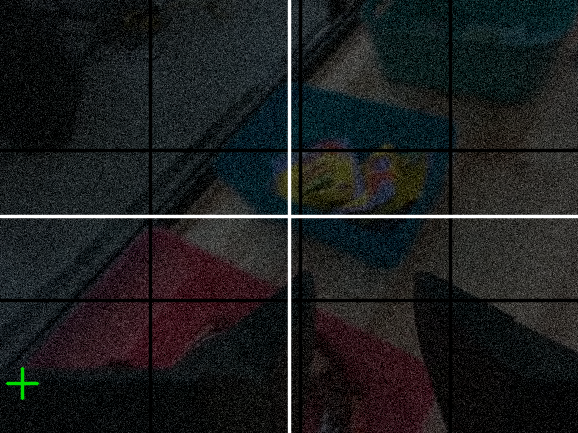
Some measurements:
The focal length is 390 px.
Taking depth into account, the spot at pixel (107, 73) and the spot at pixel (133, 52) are 22 centimeters apart.
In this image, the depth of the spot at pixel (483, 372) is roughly 6 centimeters.
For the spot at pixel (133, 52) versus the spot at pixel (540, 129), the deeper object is the spot at pixel (133, 52).
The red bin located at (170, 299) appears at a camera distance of 37 centimeters.
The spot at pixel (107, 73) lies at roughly 248 centimeters from the camera.
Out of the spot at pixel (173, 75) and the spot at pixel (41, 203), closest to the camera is the spot at pixel (41, 203).
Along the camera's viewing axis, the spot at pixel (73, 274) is 162 centimeters out.
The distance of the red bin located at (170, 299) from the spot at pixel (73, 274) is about 146 centimeters.
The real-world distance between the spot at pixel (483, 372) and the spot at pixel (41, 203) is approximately 220 centimeters.
